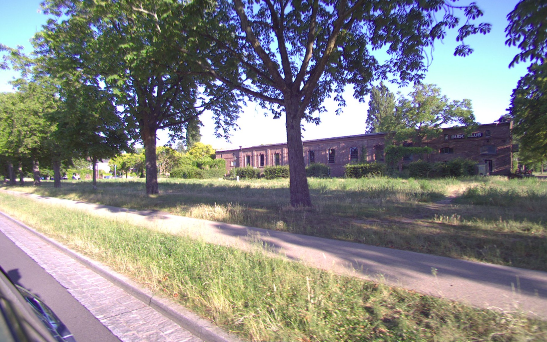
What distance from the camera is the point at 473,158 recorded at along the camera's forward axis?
37074mm

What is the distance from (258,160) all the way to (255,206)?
52.6 meters

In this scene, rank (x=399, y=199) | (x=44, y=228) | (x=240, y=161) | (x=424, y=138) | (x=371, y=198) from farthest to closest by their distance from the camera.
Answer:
1. (x=240, y=161)
2. (x=424, y=138)
3. (x=371, y=198)
4. (x=399, y=199)
5. (x=44, y=228)

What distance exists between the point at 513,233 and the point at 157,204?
12046mm

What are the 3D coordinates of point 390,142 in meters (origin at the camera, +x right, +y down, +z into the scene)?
(16.74, -3.61, 39.17)

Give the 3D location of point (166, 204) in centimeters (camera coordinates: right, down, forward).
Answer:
(-455, 149, 1258)

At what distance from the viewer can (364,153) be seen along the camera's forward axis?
4644 cm

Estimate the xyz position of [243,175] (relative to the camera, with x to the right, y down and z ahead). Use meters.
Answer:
(-4.14, 0.77, 44.87)

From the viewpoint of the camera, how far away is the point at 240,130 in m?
18.4

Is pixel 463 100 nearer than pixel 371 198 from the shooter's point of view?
No

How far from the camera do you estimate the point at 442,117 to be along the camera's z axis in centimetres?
3877

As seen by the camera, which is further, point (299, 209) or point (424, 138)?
point (424, 138)

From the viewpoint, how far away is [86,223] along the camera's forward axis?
8592mm

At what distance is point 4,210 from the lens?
43.4 ft

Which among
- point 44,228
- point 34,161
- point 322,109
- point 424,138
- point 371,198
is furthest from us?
point 424,138

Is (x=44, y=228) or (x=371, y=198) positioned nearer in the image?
(x=44, y=228)

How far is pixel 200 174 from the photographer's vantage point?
52.1 metres

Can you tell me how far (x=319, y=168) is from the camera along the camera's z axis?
1730 inches

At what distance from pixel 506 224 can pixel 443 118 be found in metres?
36.5

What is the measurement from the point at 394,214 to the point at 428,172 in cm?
2360

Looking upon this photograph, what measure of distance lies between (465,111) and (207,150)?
56066mm

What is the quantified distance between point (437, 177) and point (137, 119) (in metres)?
25.9

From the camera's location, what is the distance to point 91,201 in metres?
17.0
